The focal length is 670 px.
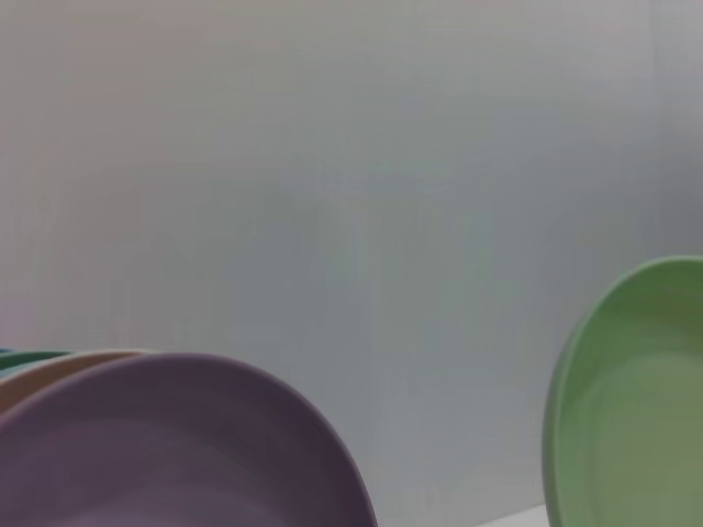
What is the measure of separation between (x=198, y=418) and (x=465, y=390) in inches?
15.82

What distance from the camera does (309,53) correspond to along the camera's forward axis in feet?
1.764

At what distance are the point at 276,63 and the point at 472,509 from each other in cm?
43.6

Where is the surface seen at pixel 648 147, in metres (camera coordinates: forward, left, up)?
(0.769, -0.346, 0.135)

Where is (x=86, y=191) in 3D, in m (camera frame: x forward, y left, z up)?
(0.446, 0.170, 0.050)

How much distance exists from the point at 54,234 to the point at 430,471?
0.373 m

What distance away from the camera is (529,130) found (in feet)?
2.190

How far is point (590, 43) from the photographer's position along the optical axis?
0.716 metres

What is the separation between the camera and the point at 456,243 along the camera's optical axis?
0.618m

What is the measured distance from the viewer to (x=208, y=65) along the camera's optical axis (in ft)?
1.617

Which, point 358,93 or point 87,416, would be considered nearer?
point 87,416

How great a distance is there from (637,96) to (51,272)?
641 mm

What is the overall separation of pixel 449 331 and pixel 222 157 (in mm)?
261

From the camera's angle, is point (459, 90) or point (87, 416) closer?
point (87, 416)

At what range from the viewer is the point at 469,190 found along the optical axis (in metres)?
0.626

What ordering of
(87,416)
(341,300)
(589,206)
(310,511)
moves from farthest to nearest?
(589,206) → (341,300) → (310,511) → (87,416)

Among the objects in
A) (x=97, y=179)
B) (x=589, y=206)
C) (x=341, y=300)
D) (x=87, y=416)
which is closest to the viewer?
(x=87, y=416)

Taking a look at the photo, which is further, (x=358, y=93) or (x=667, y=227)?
(x=667, y=227)

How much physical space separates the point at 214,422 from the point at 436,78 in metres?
0.432

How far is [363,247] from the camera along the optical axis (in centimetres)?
56.3

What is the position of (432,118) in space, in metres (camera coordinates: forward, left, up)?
(0.603, -0.079, 0.134)

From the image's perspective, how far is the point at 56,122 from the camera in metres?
0.437

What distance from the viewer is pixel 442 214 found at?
23.97 inches
